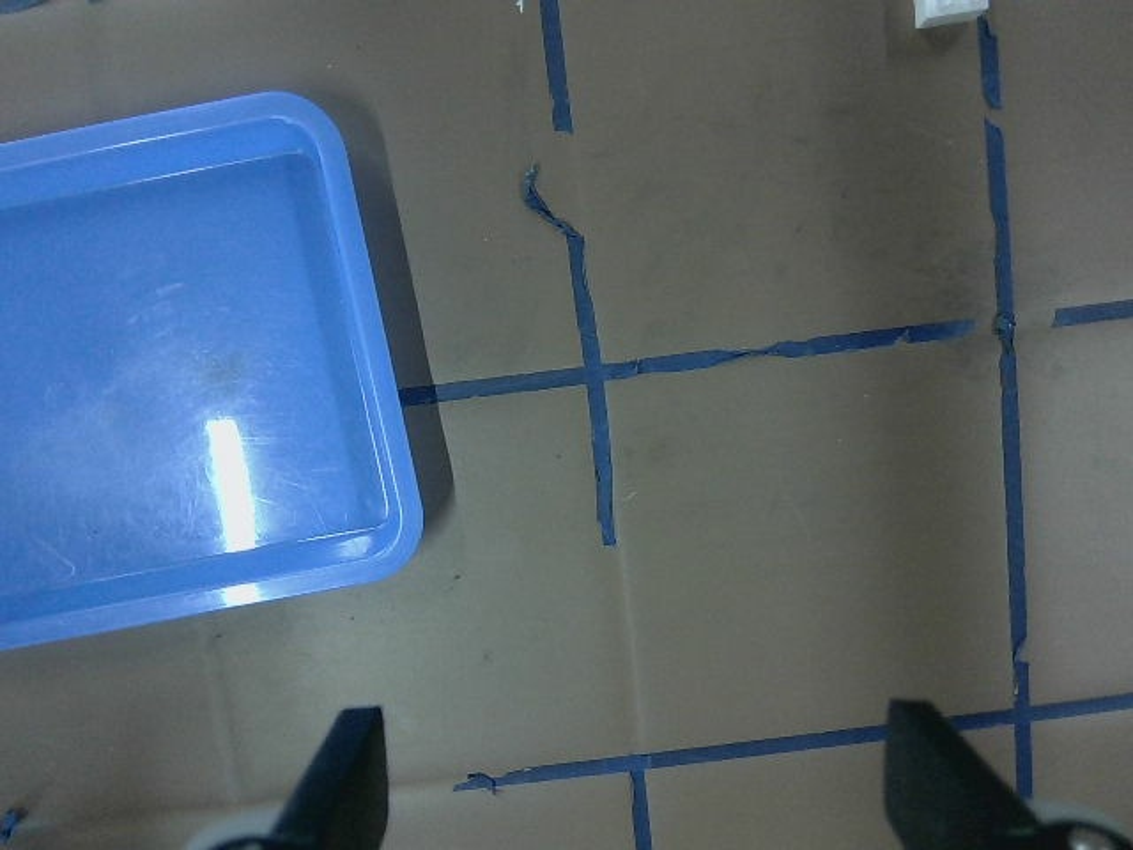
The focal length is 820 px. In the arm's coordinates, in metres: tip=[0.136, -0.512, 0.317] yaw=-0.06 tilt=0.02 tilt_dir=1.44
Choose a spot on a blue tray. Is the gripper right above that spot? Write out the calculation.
Blue tray: pixel (206, 452)
Going straight down, the gripper lands at: (592, 486)
Offset right in the image ~ -0.222 m
Offset up in the image ~ 0.025 m
Image right, in the arm's axes = (cos(yaw), sin(yaw)) = (cos(-0.06), sin(-0.06)) = (0.998, -0.060)
Image up, in the arm's axes = (-sin(yaw), cos(yaw)) = (0.060, 0.998)
Move = offset right * image right + offset up * image up = -0.222 * (0.998, -0.060) + 0.025 * (0.060, 0.998) = (-0.220, 0.038) m
New position = tip + move = (0.136, -0.512) + (-0.220, 0.038) = (-0.084, -0.474) m
Distance to move = sqrt((-0.220)**2 + 0.038**2) = 0.223 m
Lined up (within 0.02 m)? 0.223 >= 0.02, so no
